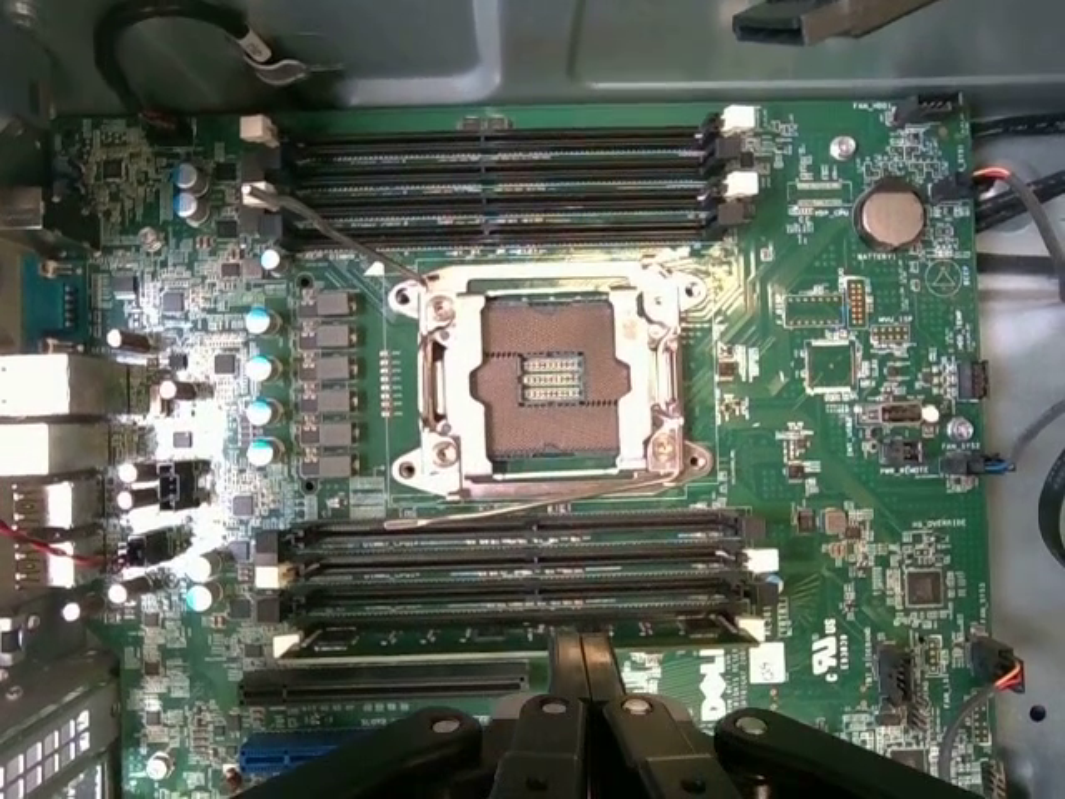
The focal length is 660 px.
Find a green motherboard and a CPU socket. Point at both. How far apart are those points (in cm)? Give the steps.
Green motherboard: at (756, 365), depth ~ 21.6 cm
CPU socket: at (549, 362), depth ~ 21.4 cm
Offset across the image ~ 6.8 cm
Depth offset = 21.6 - 21.4 = 0.2 cm
Total distance = sqrt(offset across the image**2 + depth offset**2) = sqrt(6.8**2 + 0.2**2) = 6.8 cm
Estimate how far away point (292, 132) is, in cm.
21.0
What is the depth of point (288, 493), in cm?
21.4
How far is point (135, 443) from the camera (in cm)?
21.4
